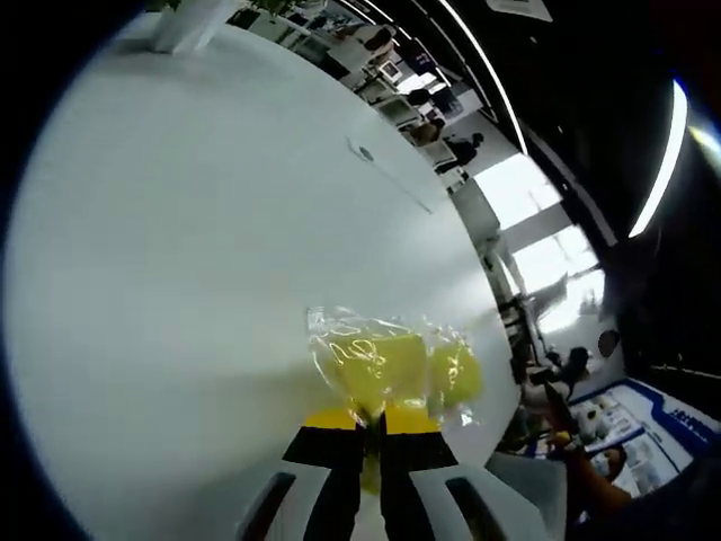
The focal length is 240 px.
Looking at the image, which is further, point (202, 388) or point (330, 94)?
point (330, 94)

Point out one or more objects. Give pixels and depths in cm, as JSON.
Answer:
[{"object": "bagged block", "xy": [377, 366], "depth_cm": 11.6}, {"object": "table", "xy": [169, 282], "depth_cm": 10.0}]

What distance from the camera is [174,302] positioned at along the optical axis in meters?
0.099

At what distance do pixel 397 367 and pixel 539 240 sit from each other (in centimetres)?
465.4

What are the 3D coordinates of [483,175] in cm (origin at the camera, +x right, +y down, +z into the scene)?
(234.8, -244.1, 419.3)

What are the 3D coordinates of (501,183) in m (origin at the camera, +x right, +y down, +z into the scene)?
(2.627, -2.192, 3.955)

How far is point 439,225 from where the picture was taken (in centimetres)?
59.2

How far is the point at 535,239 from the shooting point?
354.9 cm

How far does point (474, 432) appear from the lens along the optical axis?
0.315 meters

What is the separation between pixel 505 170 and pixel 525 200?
786mm

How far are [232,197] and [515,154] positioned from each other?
548.5 centimetres

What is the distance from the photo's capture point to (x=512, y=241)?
12.616ft

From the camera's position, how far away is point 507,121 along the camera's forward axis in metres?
3.374

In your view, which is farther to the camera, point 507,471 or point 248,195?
point 507,471

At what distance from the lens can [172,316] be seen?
0.096 m

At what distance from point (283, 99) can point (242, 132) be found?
156mm

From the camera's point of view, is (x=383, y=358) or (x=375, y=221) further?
(x=375, y=221)

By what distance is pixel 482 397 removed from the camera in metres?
0.390
